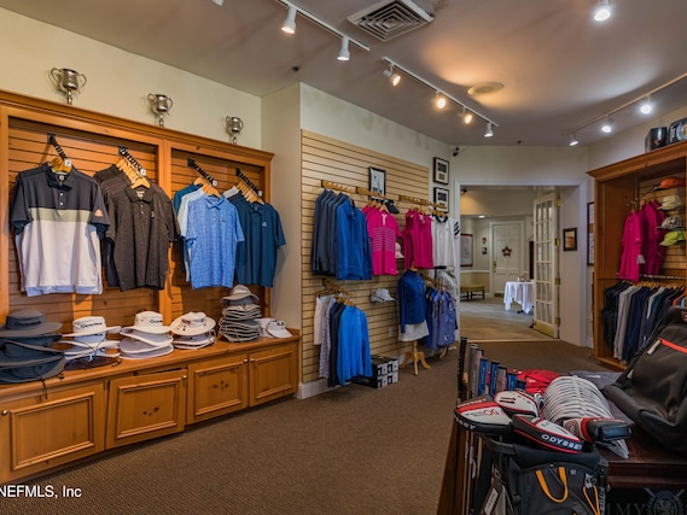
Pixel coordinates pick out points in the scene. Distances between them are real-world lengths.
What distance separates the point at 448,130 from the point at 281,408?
424 cm

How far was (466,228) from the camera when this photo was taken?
46.8 feet

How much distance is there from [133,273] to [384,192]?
307cm

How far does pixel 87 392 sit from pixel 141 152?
2.02 metres

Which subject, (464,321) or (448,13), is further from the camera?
(464,321)

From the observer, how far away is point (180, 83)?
3809 millimetres

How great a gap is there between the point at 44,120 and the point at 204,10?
54.7 inches

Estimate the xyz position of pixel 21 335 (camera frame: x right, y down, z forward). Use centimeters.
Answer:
(-203, 49, 252)

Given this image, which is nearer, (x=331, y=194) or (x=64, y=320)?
(x=64, y=320)

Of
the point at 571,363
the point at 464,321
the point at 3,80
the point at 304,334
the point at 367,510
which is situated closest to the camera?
the point at 367,510

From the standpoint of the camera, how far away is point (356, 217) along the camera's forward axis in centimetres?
427

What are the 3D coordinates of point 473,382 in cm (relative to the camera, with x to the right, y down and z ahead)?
(61, 59, 193)

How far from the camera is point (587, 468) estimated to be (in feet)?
3.55

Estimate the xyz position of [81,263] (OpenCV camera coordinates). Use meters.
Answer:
(-1.91, 0.04, 2.92)

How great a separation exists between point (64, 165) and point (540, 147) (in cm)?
643

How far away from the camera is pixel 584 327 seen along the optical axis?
21.2ft

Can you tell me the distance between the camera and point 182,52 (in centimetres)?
349

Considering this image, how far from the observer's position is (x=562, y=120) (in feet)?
17.2

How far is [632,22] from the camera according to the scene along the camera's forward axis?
10.1ft

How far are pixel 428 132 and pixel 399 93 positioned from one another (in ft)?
4.93

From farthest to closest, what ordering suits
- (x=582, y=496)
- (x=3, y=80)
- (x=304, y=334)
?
(x=304, y=334) > (x=3, y=80) > (x=582, y=496)

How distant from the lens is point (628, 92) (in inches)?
173

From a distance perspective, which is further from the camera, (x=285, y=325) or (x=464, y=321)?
(x=464, y=321)
